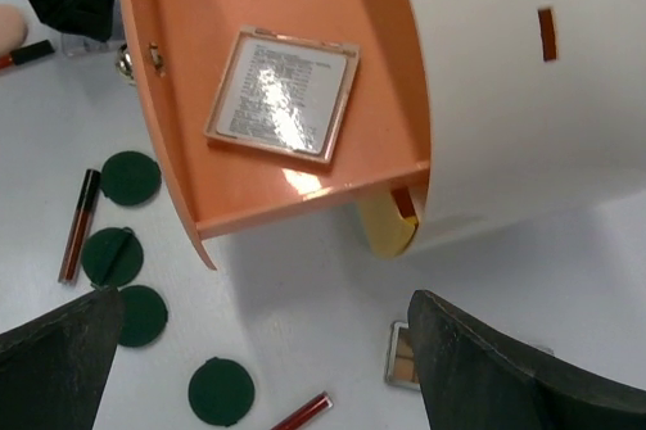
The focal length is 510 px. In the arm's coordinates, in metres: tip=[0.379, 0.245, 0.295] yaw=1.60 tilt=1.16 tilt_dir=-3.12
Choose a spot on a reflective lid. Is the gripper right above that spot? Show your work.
Reflective lid: pixel (284, 94)
Where the gripper would land: (276, 355)
Error right in the picture ≈ 0.007 m
Error up in the picture ≈ 0.124 m
Picture right, in the arm's axes = (cos(yaw), sin(yaw)) = (cos(1.60), sin(1.60)) = (-0.029, 1.000)
Picture up, in the arm's axes = (-sin(yaw), cos(yaw)) = (-1.000, -0.029)
Move = error right × picture right + error up × picture up = 0.007 × (-0.029, 1.000) + 0.124 × (-1.000, -0.029) = (-0.124, 0.003) m
New position = tip + move = (0.379, 0.245) + (-0.124, 0.003) = (0.255, 0.248) m
Length of the move = √((-0.124)² + 0.003²) = 0.124 m
Lined up (within 0.02 m)? 0.124 ≥ 0.02, so no
